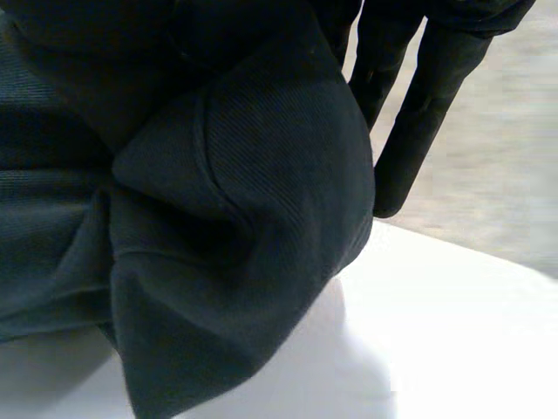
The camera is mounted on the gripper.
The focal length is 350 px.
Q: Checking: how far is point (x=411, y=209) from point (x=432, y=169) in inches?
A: 2.6 inches
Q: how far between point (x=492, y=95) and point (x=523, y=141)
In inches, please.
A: 3.0 inches
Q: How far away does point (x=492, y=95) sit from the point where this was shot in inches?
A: 17.8 inches
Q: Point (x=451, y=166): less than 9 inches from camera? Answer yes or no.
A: No
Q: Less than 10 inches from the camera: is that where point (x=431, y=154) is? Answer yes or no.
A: No
